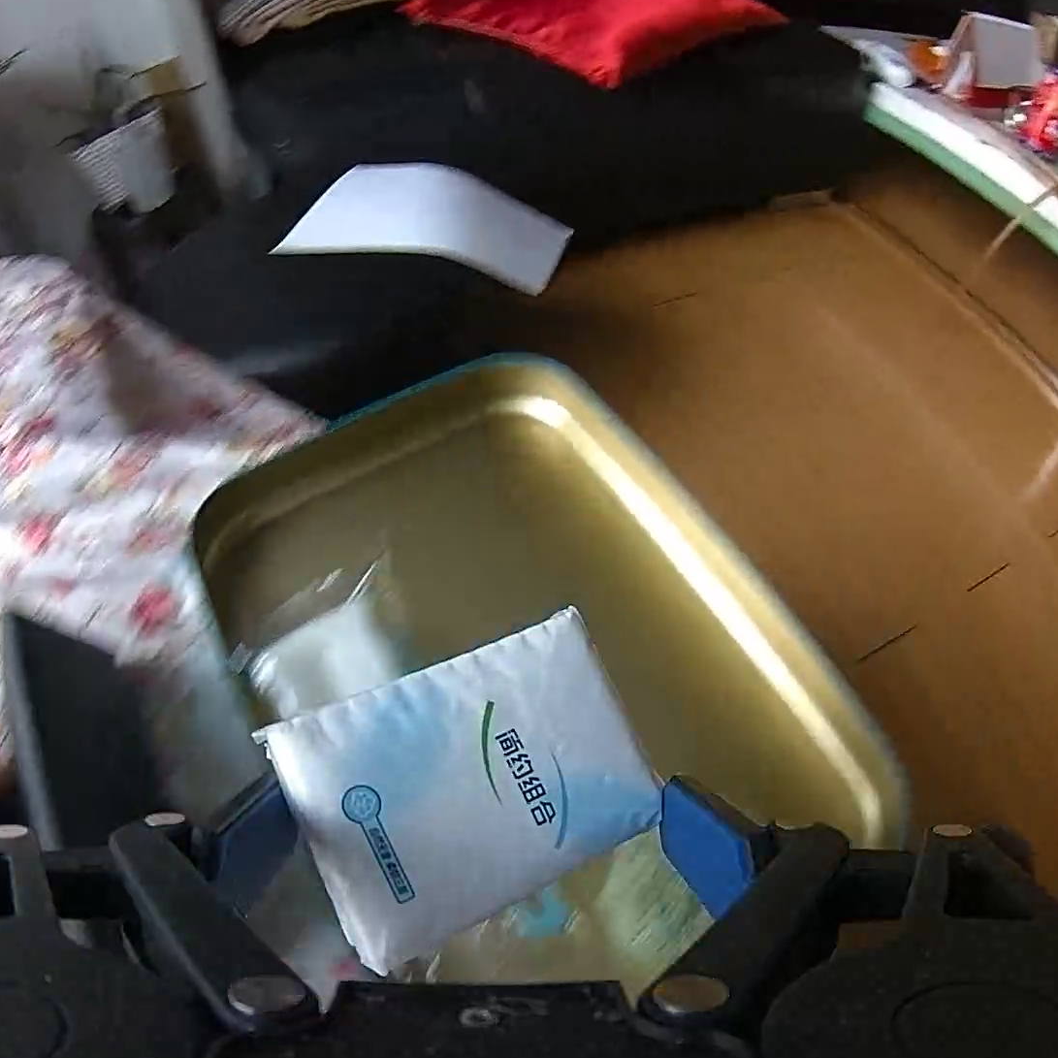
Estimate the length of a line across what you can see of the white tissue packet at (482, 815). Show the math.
Real size ≈ 4.7 cm
Endpoints: (419, 672), (519, 899)
Size in the image = √((519 - 419)² + (899 - 672)²) = 248 px
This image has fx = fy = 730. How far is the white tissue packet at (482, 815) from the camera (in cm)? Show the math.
Depth = focal length · real size / size in the image = 730 · 4.7 / 248 = 13.8 cm
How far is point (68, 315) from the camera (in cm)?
46.2
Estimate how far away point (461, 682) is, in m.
0.138
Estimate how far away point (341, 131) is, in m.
0.687
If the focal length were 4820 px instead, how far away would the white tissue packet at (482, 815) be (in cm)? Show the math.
Depth = focal length · real size / size in the image = 4820 · 4.7 / 248 = 91.3 cm
